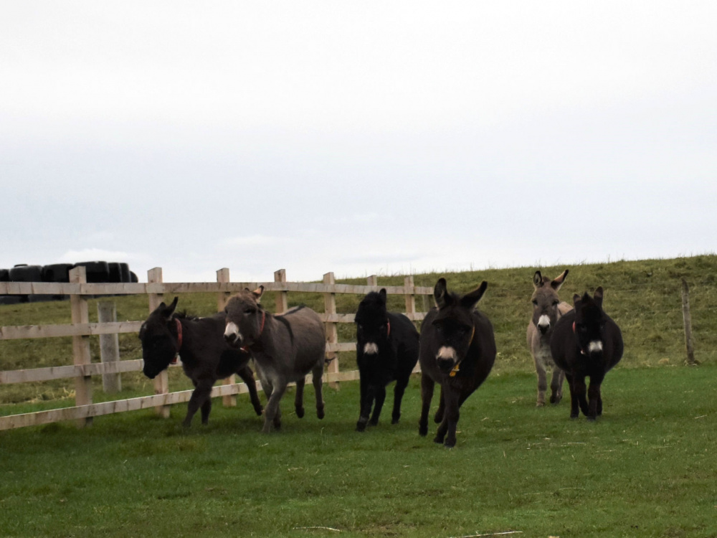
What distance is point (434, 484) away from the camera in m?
6.51

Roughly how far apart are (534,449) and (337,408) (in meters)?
5.34

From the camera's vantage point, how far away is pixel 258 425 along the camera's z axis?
1097 centimetres

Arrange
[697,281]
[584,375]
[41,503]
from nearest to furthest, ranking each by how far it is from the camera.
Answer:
1. [41,503]
2. [584,375]
3. [697,281]

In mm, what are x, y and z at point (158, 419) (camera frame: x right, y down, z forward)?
(-2869, 2168, 11789)

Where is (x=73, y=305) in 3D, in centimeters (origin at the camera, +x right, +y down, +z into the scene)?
(-377, 49, 1084)

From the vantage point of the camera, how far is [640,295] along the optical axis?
30609mm

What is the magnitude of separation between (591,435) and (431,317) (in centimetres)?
216

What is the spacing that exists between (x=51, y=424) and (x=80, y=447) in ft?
4.95

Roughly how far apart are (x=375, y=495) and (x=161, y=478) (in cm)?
215

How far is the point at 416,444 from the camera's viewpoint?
28.7 feet

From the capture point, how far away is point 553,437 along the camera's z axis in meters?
8.90

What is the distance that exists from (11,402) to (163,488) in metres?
13.8

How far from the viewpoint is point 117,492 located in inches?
267

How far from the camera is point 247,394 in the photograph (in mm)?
14766

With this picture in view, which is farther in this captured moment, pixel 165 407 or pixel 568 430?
pixel 165 407

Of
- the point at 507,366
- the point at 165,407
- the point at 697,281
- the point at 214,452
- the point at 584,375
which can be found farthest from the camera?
the point at 697,281

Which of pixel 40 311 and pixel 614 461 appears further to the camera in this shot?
pixel 40 311

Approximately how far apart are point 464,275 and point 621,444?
28249 millimetres

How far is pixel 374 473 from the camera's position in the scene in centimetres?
711

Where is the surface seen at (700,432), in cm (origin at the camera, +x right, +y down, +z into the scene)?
(366, 174, 877)

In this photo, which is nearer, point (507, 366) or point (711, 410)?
point (711, 410)

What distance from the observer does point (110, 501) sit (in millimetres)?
6488
